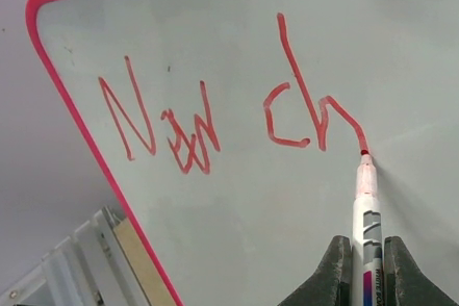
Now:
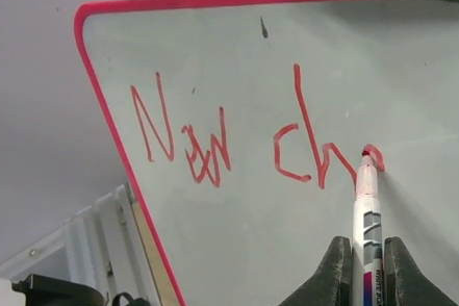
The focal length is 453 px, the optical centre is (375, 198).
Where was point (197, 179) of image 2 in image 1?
[184, 169]
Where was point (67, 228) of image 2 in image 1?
[47, 263]
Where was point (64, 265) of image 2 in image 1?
[49, 302]
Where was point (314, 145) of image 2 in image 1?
[310, 102]
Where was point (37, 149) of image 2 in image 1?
[4, 183]
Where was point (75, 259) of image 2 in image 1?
[60, 294]
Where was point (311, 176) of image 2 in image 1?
[310, 139]
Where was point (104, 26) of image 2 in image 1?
[60, 14]
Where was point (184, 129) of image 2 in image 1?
[164, 115]
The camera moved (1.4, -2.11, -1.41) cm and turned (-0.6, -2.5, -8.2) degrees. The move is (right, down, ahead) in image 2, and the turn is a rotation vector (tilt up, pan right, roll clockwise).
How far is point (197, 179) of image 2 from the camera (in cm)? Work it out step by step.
Same point in image 1: (184, 169)
Lens distortion: small
With the camera's turn undone = (184, 169) rotated by (0.6, 2.5, 8.2) degrees = (213, 140)
Shift in y = 140 - 179 = -39 px
Pixels from centre = 140 - 198 = -58 px
Depth = (focal length * move down - pixels from centre * move ahead) / shift = (453 * (-2.11) - (-58) * (-1.41)) / (-39) = (-955.83 - 81.78) / (-39) = -1037.61 / (-39) = 26.6 cm
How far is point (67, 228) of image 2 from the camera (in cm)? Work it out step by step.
Same point in image 1: (47, 263)
Lens distortion: small
With the camera's turn undone = (47, 263) rotated by (0.6, 2.5, 8.2) degrees = (71, 212)
Shift in y = 212 - 228 = -16 px
Pixels from centre = 212 - 198 = 14 px
Depth = (focal length * move down - pixels from centre * move ahead) / shift = (453 * (-2.11) - 14 * (-1.41)) / (-16) = (-955.83 - (-19.74)) / (-16) = -936.09 / (-16) = 58.5 cm
